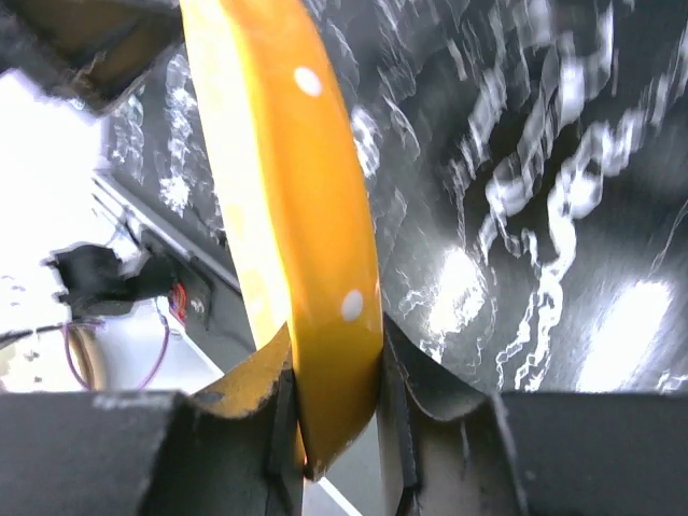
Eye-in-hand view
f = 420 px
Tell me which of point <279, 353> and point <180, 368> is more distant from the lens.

That would be point <180, 368>.

